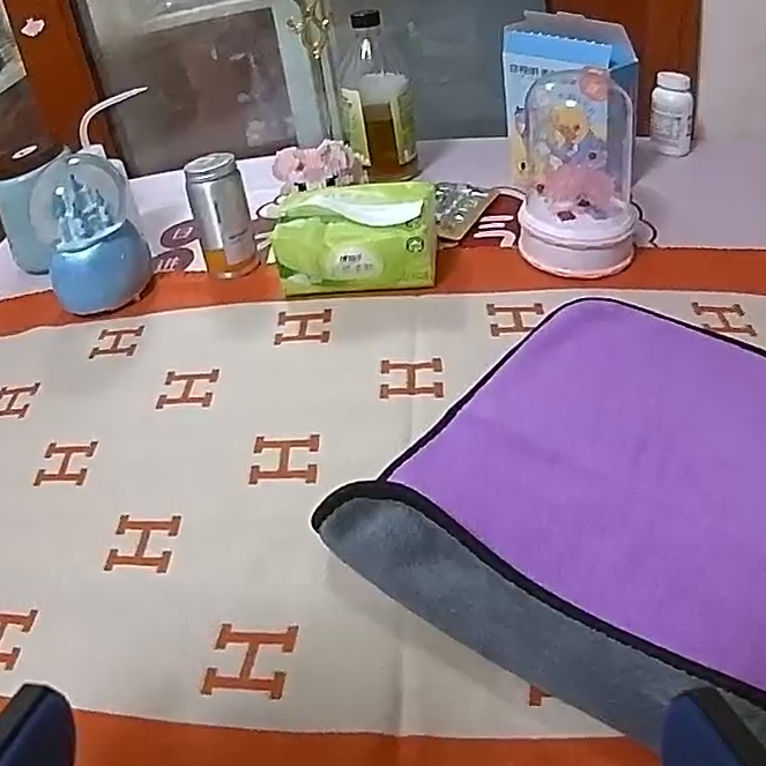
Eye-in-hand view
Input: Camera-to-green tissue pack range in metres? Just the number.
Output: 0.558
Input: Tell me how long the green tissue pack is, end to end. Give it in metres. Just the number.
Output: 0.136
